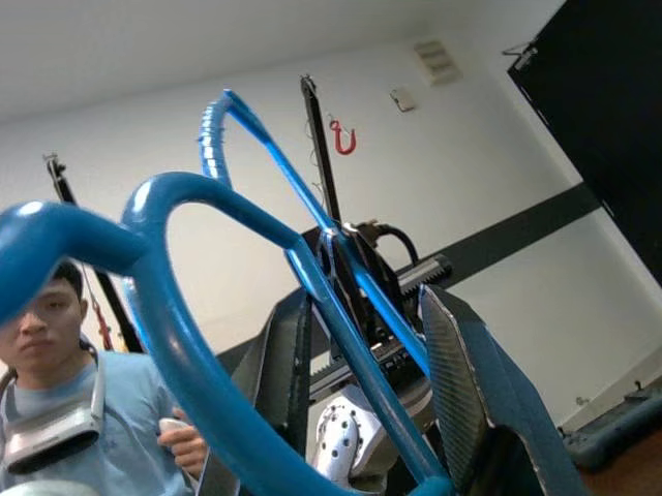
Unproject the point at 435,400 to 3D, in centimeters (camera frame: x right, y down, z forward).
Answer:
(2.2, 3.3, 8.7)

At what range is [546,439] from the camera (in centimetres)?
6.4

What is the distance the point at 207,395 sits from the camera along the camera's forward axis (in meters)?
0.061

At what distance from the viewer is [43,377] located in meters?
0.873

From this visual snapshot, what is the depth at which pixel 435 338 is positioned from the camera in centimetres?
9.3

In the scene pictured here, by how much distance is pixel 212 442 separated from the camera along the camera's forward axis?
0.198 ft

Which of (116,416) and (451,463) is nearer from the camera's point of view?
(451,463)

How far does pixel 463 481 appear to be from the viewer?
0.069 meters

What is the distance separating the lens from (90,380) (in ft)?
2.950

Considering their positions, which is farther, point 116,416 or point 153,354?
point 116,416

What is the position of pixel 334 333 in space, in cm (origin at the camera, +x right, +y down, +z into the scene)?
(0.1, 2.4, 10.9)

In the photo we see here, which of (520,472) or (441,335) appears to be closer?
(520,472)

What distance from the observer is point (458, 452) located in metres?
0.073

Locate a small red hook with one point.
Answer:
[345,150]

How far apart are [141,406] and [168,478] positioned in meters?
0.161

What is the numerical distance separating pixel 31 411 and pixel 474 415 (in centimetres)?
107.9

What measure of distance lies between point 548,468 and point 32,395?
3.570 feet

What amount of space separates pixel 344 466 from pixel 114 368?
812 mm
